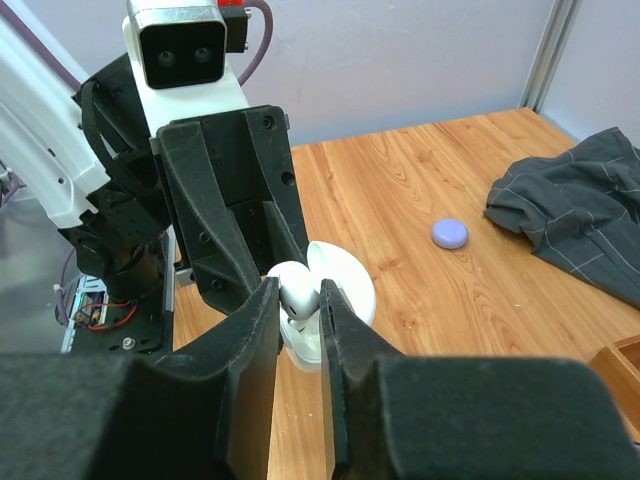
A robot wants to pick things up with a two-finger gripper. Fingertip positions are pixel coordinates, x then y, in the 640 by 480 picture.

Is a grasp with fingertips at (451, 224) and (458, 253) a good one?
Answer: Yes

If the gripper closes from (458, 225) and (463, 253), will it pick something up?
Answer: Yes

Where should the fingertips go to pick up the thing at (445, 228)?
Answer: [[424, 232], [474, 244]]

